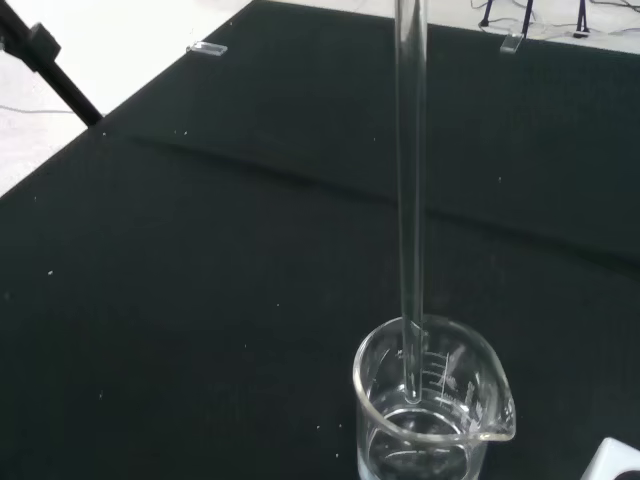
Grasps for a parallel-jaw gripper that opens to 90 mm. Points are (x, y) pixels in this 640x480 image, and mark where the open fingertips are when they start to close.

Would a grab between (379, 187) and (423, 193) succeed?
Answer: No

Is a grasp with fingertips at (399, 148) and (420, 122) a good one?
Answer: No

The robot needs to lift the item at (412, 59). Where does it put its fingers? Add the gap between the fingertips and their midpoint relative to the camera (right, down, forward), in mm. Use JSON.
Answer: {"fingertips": [[384, 117], [436, 121]], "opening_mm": 47, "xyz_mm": [79, -110, 552]}

